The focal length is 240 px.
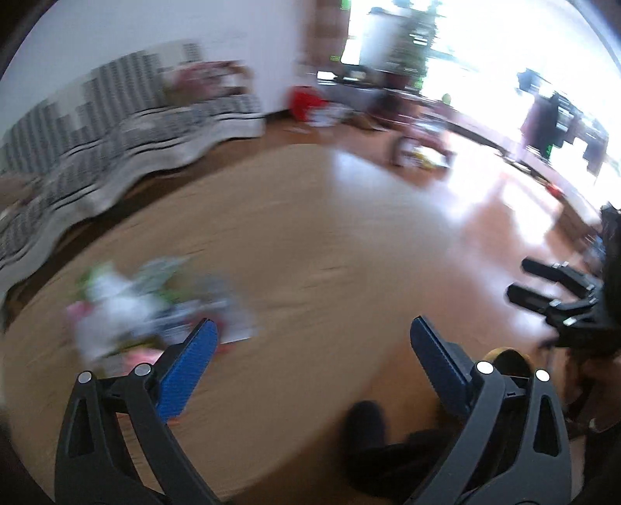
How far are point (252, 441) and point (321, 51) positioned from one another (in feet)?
8.377

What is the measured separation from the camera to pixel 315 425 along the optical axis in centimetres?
20.5

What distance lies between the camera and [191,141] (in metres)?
0.838

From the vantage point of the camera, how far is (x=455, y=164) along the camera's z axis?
5.475 feet

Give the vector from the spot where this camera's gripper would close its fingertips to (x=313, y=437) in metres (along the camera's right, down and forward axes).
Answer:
(0.003, 0.161, 0.065)

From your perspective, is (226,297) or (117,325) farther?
(226,297)

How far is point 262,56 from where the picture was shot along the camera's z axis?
144.8cm

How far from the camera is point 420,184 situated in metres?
1.373

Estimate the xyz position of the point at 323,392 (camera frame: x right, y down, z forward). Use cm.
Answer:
(1.4, 15.5, 23.1)

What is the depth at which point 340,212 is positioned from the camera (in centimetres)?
43.5

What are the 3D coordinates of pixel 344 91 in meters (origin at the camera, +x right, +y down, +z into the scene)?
(0.351, -1.716, 2.108)

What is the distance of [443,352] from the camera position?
75 millimetres

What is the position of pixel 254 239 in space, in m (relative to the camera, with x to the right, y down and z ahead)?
(-0.092, -0.021, 0.381)

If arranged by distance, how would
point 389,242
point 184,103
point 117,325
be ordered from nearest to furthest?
point 117,325 < point 389,242 < point 184,103

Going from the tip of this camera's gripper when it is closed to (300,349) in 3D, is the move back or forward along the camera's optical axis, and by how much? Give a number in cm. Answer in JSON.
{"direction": "forward", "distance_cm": 13.5}

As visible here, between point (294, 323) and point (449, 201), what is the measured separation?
137.8cm

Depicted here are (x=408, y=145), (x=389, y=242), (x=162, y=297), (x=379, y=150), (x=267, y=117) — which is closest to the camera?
(x=162, y=297)

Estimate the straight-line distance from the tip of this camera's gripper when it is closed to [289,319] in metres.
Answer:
0.170

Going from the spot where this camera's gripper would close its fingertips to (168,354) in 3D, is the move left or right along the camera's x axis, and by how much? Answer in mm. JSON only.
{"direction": "left", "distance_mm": 55}

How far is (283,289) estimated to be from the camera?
321 mm

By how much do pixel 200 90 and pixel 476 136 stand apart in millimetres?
3109

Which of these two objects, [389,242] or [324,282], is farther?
[389,242]

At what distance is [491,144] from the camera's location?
85.24 inches

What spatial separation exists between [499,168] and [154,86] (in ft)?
10.108

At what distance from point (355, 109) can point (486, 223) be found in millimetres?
1765

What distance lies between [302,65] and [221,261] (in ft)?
7.610

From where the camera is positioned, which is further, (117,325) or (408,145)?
(408,145)
